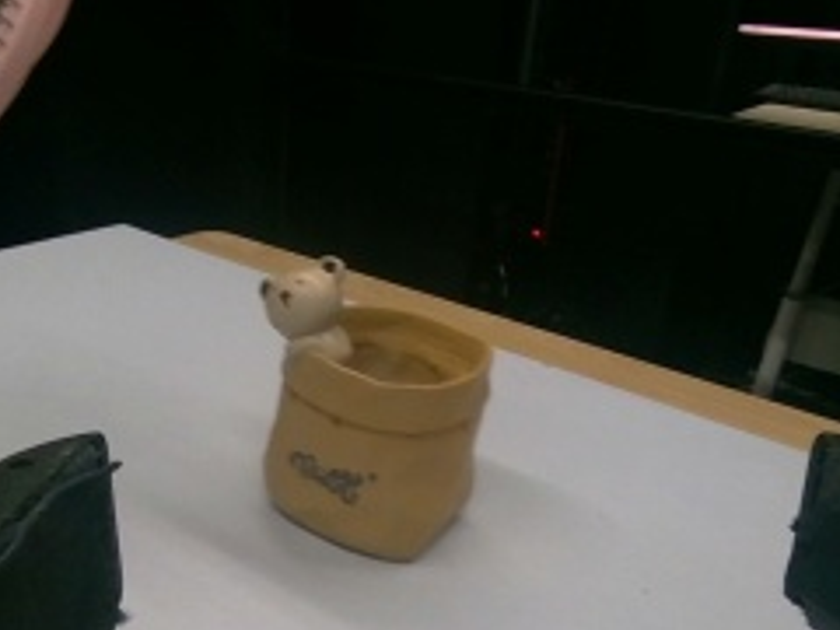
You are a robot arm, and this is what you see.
Q1. Before I do anything, I need to know how wide the pot is. (in centimetres) Tell me briefly.
A1. In reality, the pot is 7.6 centimeters wide.

